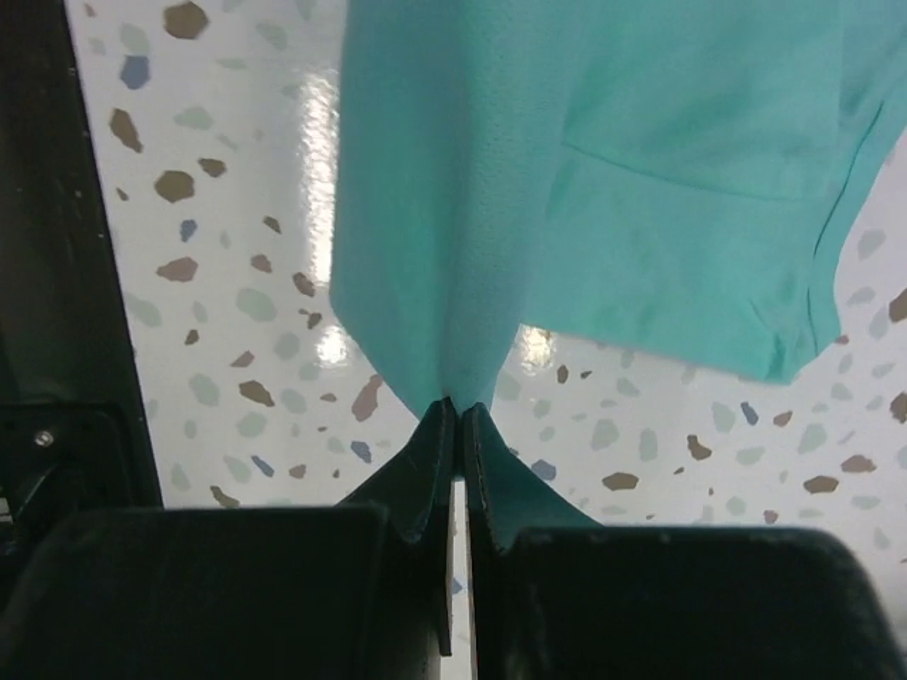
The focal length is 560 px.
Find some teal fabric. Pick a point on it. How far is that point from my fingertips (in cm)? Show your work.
Where the fingertips would meet: at (459, 415), depth ≈ 14.9 cm
Teal fabric: at (644, 176), depth ≈ 26.2 cm
Ahead = object depth − fingertip depth = 26.2 − 14.9 = 11.3 cm
Right of the fingertips ≈ 8.6 cm
Down from the fingertips ≈ -9.9 cm
Distance = √(ahead² + right² + down²) = √(11.3² + 8.6² + (-9.9)²) = 17.3 cm
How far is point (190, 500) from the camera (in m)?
0.324
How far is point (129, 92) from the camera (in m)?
0.246
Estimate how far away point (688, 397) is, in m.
0.304
